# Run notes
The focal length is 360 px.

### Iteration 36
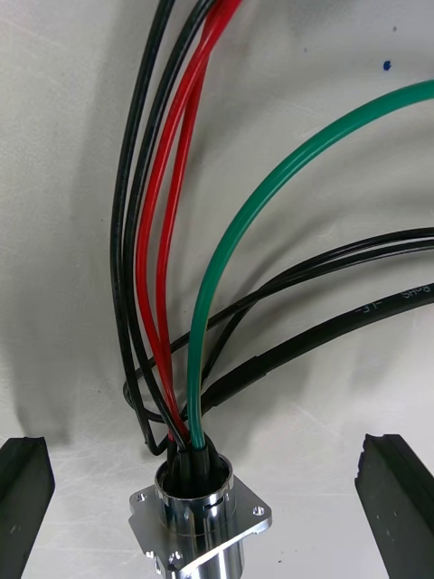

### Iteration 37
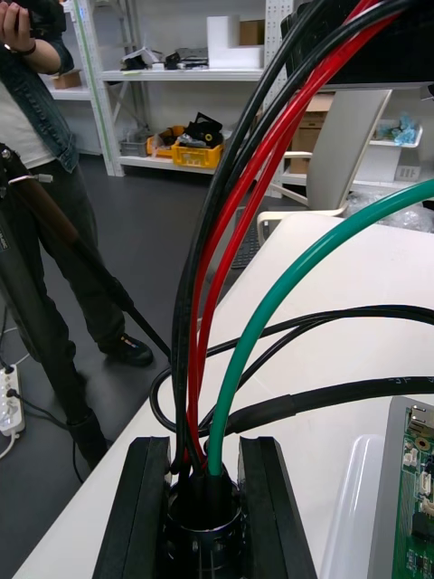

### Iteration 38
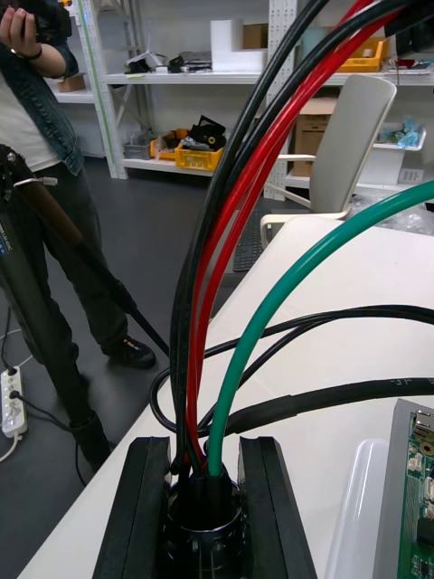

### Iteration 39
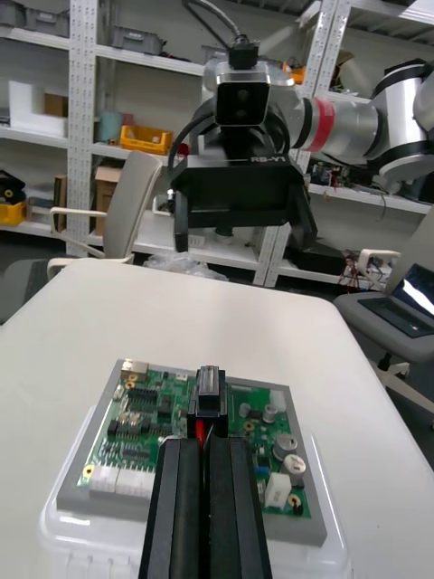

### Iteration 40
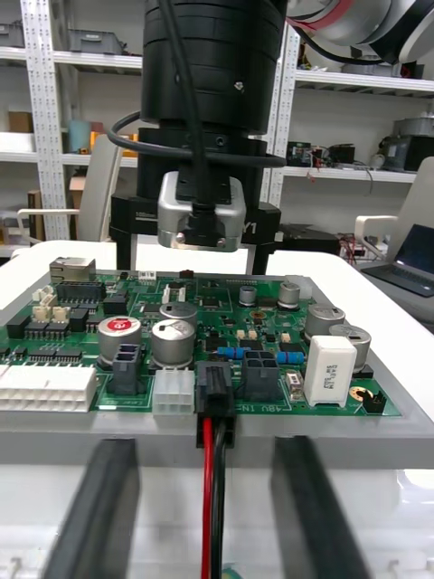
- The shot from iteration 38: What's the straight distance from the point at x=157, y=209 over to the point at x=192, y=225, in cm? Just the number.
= 39.9
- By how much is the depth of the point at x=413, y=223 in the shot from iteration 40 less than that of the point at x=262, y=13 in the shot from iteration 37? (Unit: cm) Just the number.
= 75.9
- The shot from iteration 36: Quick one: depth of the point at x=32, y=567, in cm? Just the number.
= 12.6
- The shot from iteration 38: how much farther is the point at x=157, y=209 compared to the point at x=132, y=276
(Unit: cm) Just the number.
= 69.2
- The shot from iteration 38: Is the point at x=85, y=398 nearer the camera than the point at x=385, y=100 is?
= yes
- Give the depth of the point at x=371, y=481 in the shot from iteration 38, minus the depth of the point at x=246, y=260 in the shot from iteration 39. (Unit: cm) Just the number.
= -241.2
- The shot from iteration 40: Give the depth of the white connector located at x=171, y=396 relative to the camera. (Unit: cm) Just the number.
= 12.0
